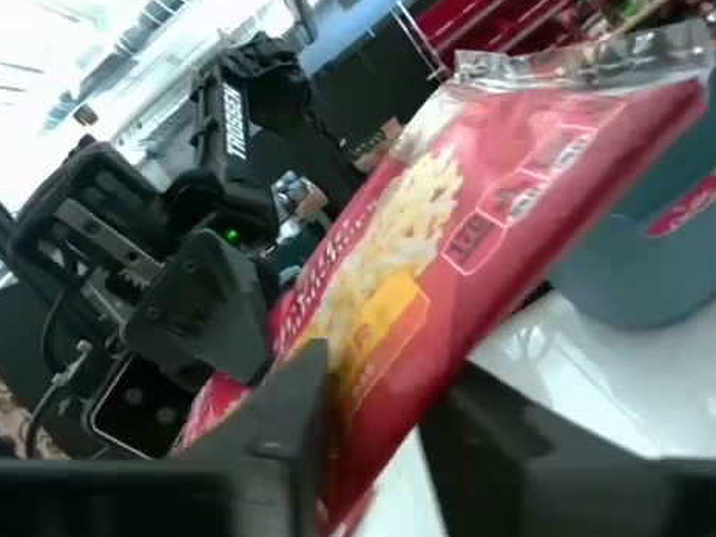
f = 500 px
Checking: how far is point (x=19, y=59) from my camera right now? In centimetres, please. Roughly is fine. 282 centimetres.
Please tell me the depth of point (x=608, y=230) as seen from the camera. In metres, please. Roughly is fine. 0.37 metres.
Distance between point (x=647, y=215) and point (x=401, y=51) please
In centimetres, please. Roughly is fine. 352 centimetres.
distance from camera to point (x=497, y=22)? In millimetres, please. 3616 millimetres.
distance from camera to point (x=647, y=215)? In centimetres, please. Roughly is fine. 56 centimetres.
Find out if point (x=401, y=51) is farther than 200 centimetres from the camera Yes.
